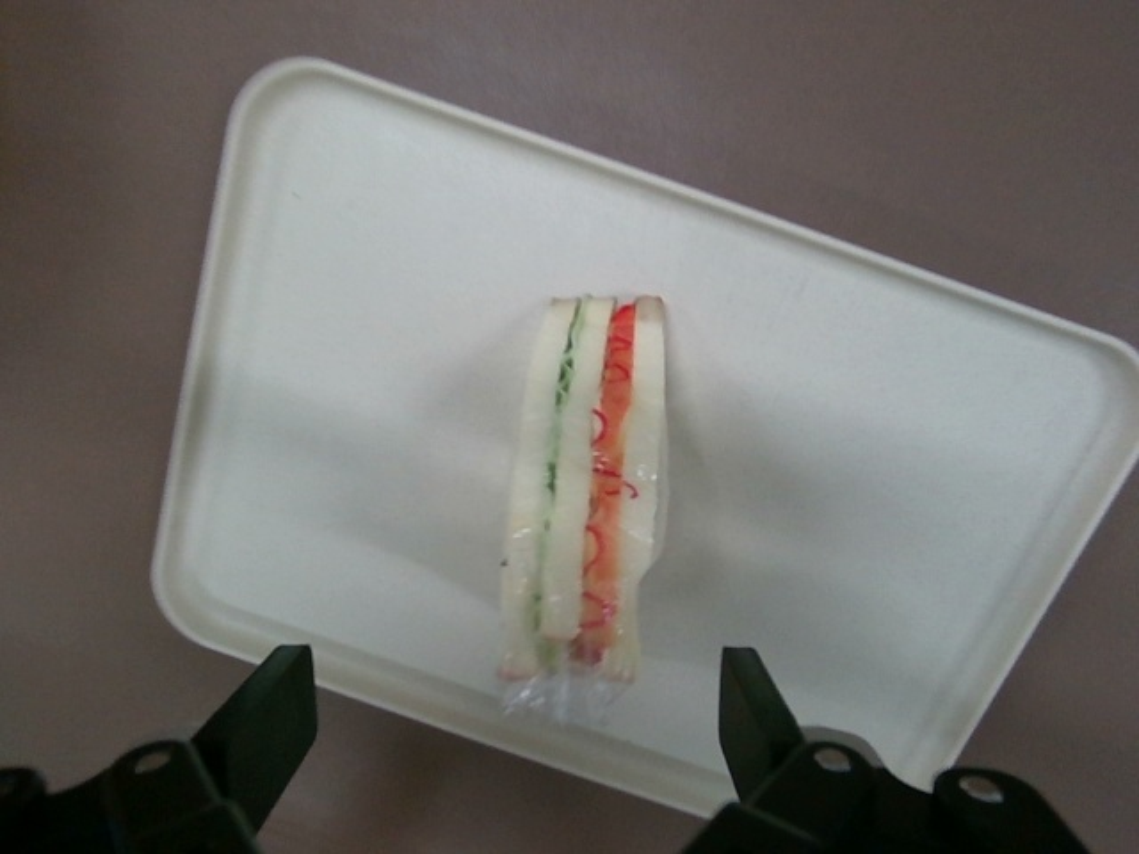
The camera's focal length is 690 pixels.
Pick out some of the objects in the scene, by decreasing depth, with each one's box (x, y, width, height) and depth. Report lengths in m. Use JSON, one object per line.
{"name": "white tray", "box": [153, 59, 986, 754], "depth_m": 0.289}
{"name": "wrapped sandwich", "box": [500, 297, 166, 408], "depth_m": 0.231}

